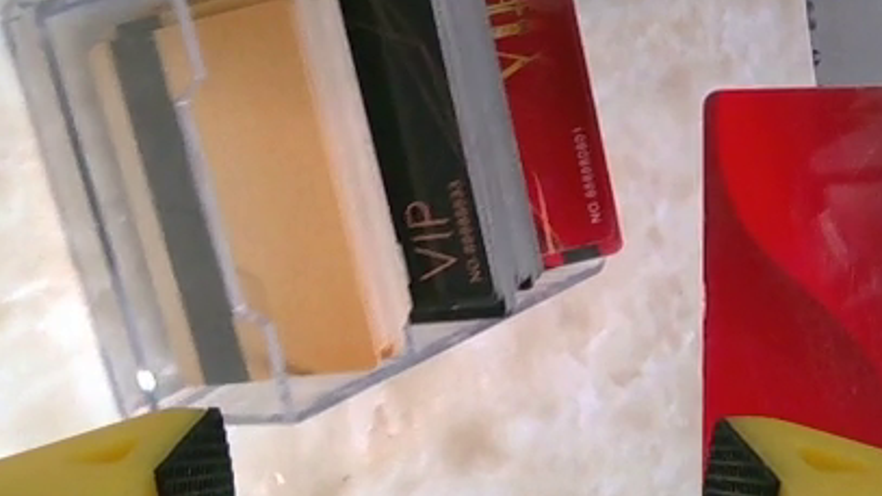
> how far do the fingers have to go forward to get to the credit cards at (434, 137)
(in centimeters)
10.8 centimeters forward.
